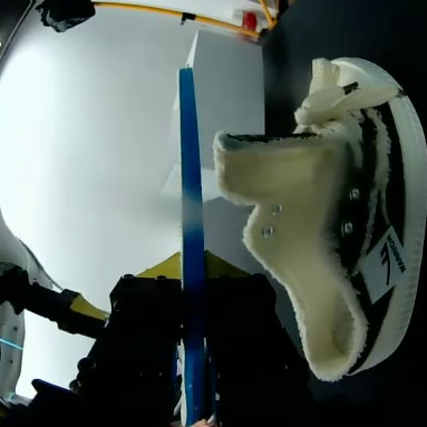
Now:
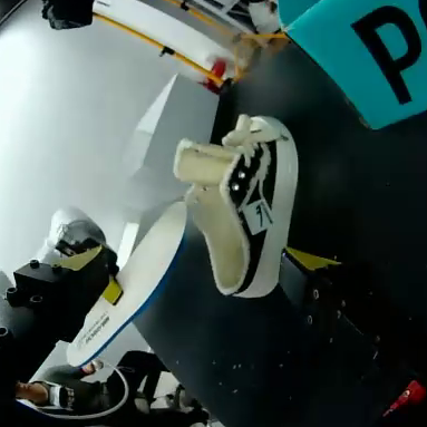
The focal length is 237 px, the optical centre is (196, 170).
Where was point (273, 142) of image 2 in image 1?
[385, 104]
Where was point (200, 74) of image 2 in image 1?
[231, 31]
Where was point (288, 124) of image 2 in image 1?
[383, 65]
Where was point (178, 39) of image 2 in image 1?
[196, 3]
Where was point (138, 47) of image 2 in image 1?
[154, 21]
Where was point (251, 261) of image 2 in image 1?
[367, 340]
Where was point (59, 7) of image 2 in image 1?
[56, 9]
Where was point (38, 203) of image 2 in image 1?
[93, 208]
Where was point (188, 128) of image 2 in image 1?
[233, 91]
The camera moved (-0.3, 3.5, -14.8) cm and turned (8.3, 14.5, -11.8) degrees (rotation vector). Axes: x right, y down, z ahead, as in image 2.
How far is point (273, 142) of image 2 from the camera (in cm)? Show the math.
Match in image 1: (385, 104)
Lens distortion: too large to triangulate
Depth by eye ≈ 29.2 cm
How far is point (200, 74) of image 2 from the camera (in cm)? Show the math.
Match in image 1: (231, 31)
Lens distortion: too large to triangulate
Depth by eye ≈ 220.1 cm
